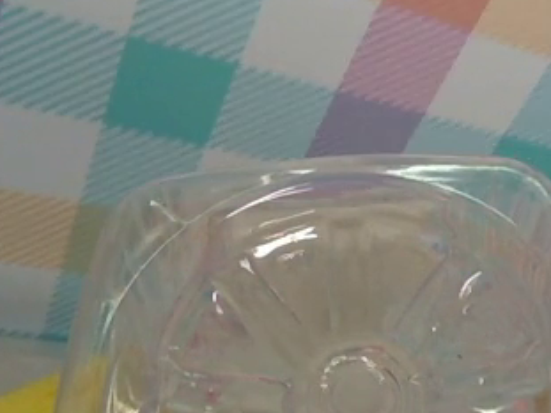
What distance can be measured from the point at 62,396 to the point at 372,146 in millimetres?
561

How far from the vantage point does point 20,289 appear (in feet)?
2.285

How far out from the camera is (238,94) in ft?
1.892

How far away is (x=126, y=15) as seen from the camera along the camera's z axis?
0.518 meters

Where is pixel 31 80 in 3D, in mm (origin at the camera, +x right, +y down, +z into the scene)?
(-185, -97, 548)

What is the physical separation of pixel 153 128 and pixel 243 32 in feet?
0.377

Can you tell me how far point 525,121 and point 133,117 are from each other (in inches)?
13.89

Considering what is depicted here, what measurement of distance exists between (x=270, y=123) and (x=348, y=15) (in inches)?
4.63

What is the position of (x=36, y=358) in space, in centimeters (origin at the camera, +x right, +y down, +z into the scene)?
(-22.4, 14.2, 70.9)

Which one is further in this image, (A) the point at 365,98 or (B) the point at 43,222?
(B) the point at 43,222

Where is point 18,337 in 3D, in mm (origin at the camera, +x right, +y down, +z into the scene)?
(-244, 124, 720)

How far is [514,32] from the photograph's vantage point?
0.564 m

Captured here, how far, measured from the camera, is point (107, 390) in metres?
0.085

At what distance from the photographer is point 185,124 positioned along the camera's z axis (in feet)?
1.939

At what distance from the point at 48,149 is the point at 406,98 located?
0.302 meters

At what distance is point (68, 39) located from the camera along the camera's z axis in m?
0.528

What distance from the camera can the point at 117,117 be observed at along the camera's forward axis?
0.579 metres

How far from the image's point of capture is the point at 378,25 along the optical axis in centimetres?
54.6

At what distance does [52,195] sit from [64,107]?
0.305 feet
